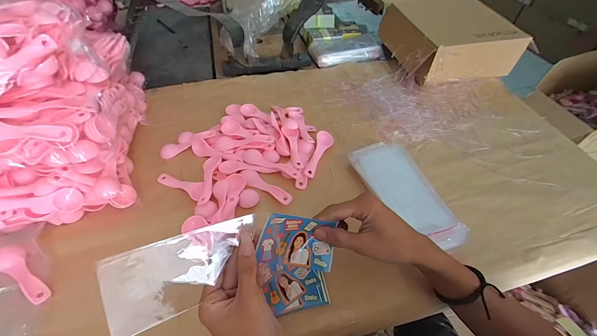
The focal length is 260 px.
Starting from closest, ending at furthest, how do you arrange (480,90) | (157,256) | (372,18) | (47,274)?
(157,256)
(47,274)
(480,90)
(372,18)

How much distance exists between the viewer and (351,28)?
0.819 meters

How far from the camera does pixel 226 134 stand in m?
0.506

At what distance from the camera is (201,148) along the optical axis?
502 millimetres

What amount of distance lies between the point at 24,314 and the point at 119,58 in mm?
442

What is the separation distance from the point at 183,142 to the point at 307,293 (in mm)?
366

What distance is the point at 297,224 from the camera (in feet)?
0.953

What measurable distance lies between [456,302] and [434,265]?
0.226 feet

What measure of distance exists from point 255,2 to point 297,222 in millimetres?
788

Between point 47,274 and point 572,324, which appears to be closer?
point 47,274

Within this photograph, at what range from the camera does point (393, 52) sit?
0.706 meters

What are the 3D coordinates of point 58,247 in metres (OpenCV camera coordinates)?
(-0.356, 0.119, 0.389)

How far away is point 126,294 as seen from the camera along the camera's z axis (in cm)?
23.2

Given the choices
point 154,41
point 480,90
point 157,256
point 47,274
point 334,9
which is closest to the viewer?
point 157,256

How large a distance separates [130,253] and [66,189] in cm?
25.2

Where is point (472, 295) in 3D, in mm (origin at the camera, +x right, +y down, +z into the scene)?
(204, 150, 308)

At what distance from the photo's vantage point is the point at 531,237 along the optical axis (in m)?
0.425

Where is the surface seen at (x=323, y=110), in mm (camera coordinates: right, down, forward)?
(56, -130, 589)

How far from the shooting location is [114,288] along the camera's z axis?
0.230 metres

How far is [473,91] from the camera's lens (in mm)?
667

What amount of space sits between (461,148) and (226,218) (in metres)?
0.478

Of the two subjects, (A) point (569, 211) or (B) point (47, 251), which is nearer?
(B) point (47, 251)
